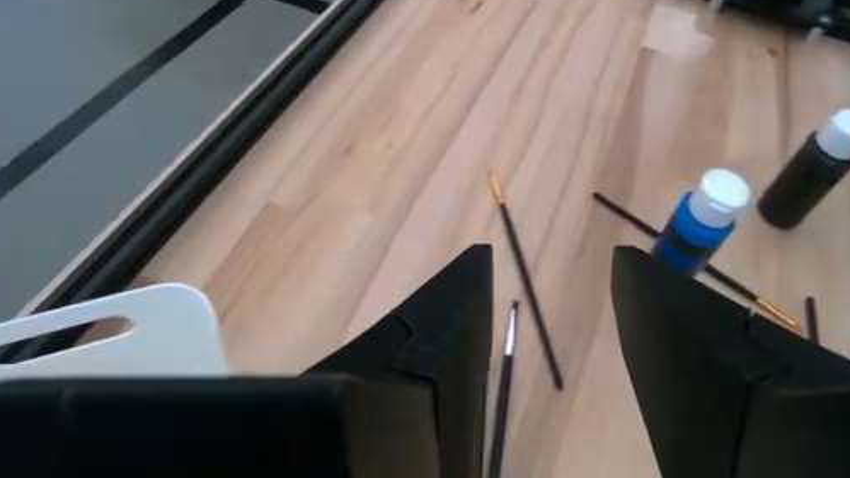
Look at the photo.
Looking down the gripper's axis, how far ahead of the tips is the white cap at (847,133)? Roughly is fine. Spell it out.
twenty-four centimetres

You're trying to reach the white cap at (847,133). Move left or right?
right

